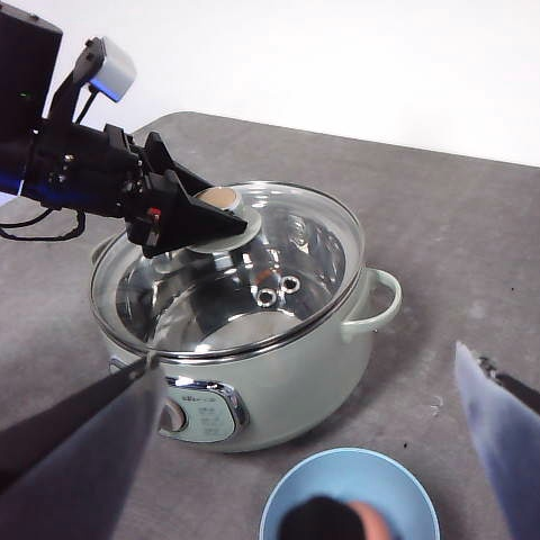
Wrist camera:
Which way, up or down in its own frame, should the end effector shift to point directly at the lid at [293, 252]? down
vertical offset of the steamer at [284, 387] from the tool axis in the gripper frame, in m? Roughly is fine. down by 0.15 metres
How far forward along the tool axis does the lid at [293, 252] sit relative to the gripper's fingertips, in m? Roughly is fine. around 0.38 metres
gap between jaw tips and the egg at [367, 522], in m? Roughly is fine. around 0.30 metres
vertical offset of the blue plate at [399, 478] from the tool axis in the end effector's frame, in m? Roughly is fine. down by 0.21 metres
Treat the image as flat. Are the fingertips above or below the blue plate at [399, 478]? above
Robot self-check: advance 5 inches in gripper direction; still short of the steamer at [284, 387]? yes
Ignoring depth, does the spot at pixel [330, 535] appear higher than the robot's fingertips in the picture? no
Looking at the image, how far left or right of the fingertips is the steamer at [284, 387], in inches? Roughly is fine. 1 inch left
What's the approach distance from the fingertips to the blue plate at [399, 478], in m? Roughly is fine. around 0.18 metres
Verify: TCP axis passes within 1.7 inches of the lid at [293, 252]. no
